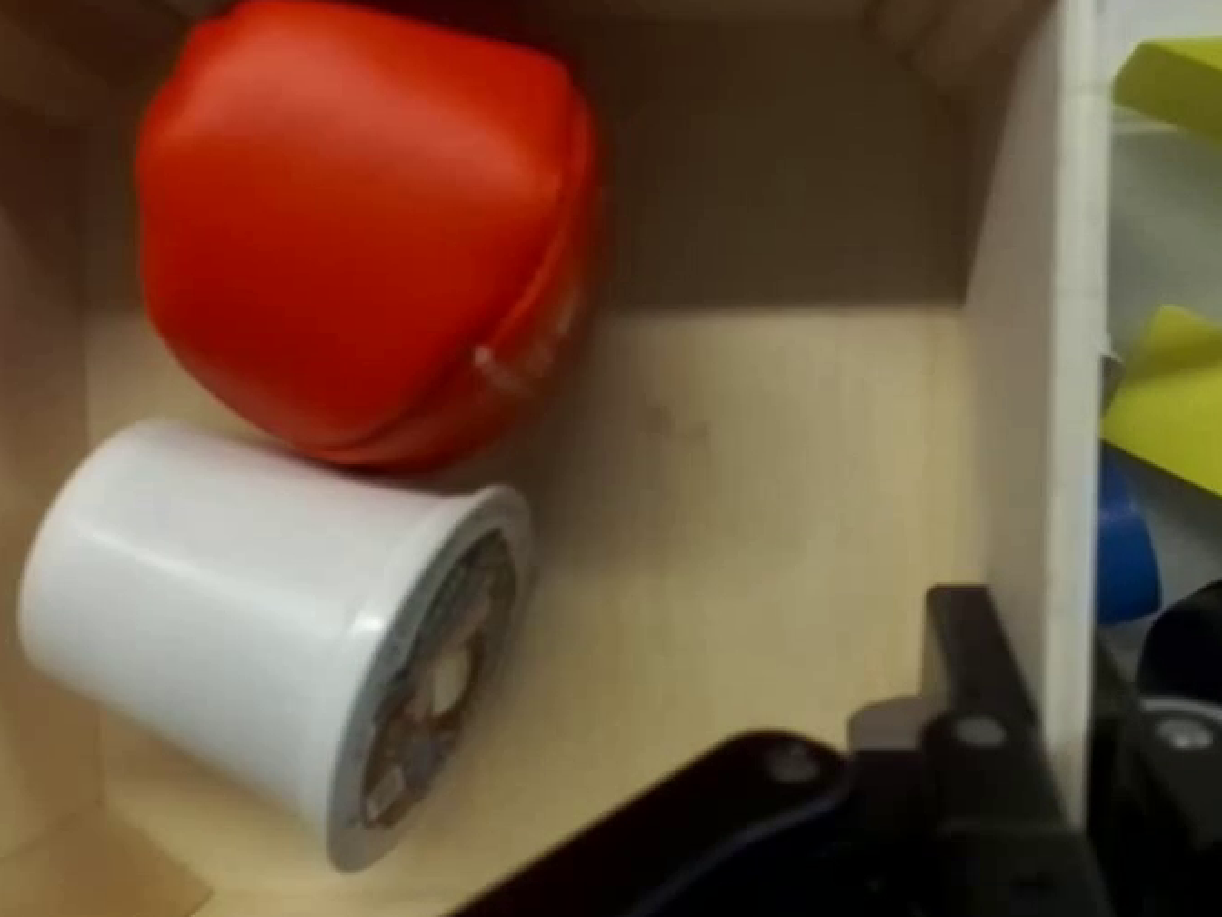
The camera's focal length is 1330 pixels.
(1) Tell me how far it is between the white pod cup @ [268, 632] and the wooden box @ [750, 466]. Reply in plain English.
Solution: Between the white pod cup and the wooden box, the distance is 6.6 centimetres.
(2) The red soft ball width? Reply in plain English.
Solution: The real width of the red soft ball is roughly 4.6 centimetres.
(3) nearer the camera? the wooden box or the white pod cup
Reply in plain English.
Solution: Of the wooden box and the white pod cup, the one in front from the camera's view is the white pod cup.
